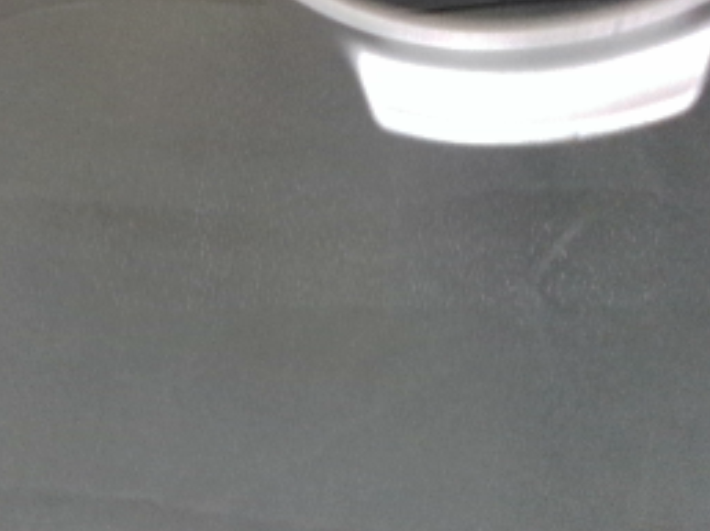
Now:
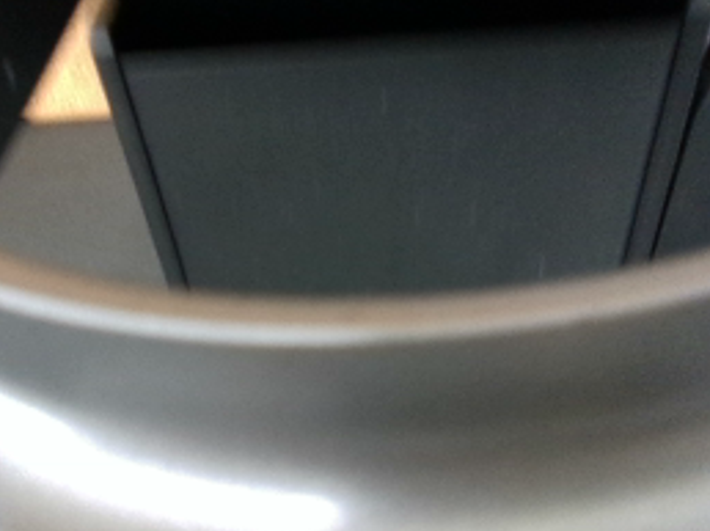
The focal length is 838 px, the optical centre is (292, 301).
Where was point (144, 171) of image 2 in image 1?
out of view
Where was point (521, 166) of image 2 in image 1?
out of view
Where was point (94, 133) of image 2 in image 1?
out of view
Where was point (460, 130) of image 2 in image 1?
out of view
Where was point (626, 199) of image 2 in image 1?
out of view
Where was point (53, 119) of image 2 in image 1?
out of view
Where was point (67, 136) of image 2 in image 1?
out of view
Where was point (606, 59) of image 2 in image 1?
out of view
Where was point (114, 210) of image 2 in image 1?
out of view
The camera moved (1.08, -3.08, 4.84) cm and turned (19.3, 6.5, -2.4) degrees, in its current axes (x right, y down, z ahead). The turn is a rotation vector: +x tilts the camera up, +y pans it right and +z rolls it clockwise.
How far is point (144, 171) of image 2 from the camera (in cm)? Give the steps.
Match in image 1: out of view, so can't triangulate
Depth by eye ≈ 19.5 cm
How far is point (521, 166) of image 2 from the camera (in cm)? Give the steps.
Match in image 1: out of view, so can't triangulate
Depth by eye ≈ 18.6 cm
